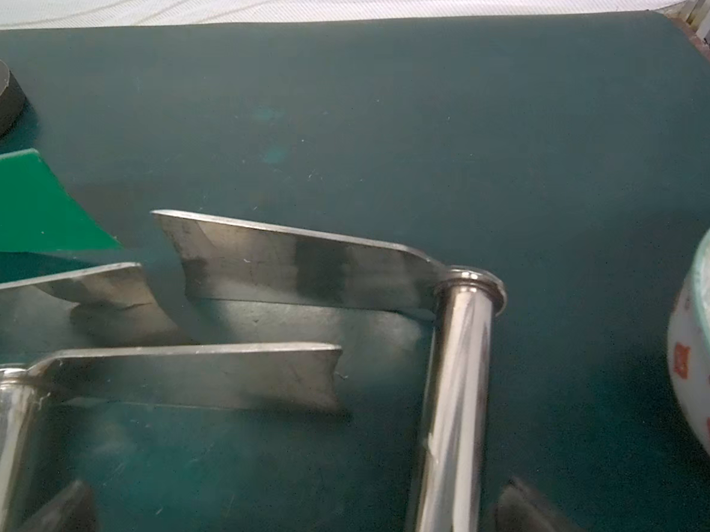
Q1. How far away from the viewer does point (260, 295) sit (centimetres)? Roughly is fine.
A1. 19 centimetres.

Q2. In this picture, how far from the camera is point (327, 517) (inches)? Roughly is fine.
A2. 6 inches.

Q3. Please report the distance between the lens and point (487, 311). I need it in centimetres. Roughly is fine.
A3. 17 centimetres.

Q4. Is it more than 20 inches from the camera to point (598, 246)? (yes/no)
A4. No.

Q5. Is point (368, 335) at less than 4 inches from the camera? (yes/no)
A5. No.

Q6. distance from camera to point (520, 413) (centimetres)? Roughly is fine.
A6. 17 centimetres.

